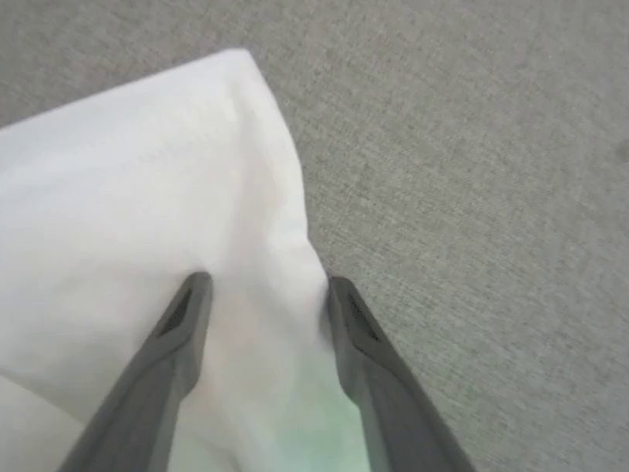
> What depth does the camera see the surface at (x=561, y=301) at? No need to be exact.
12 centimeters
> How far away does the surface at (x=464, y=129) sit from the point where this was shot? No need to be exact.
12 centimeters
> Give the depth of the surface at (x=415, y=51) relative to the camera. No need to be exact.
11 centimeters
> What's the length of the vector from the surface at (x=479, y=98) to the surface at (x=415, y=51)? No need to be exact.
2 centimeters
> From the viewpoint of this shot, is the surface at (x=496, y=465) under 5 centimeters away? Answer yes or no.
no
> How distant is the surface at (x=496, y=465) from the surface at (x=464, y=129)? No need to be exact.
10 centimeters
